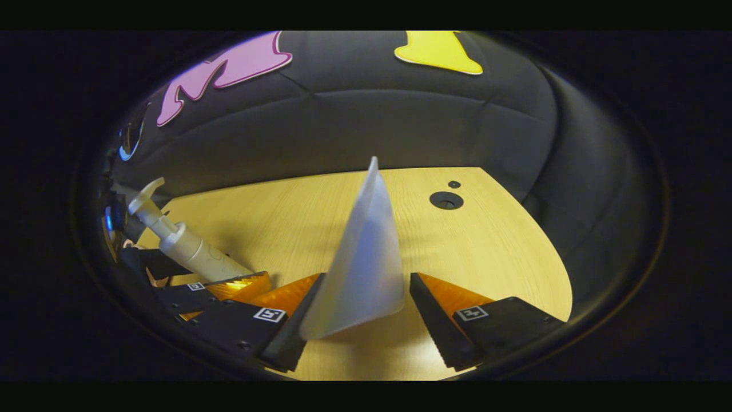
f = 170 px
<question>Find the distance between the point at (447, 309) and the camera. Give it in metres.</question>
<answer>about 0.083 metres</answer>
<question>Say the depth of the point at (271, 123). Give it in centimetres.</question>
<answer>about 27.3 centimetres</answer>
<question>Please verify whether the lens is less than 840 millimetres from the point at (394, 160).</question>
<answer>yes</answer>
